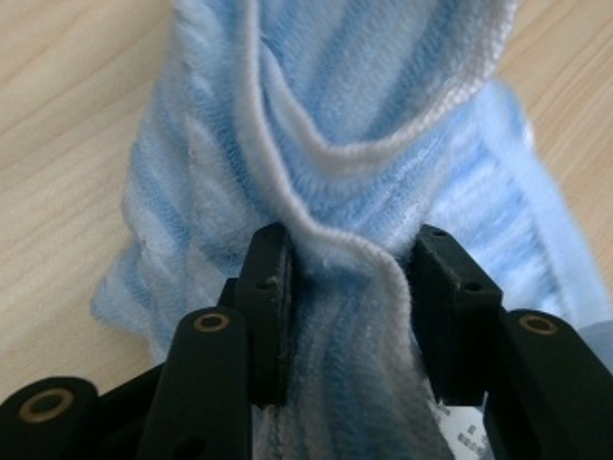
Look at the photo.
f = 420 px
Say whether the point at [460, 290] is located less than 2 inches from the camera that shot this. nope
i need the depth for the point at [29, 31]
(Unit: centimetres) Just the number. 15.5
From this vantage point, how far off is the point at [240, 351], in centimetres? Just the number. 6.4
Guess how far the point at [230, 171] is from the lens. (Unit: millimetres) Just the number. 101
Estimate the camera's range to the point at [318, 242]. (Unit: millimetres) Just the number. 91
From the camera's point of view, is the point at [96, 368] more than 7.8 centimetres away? yep
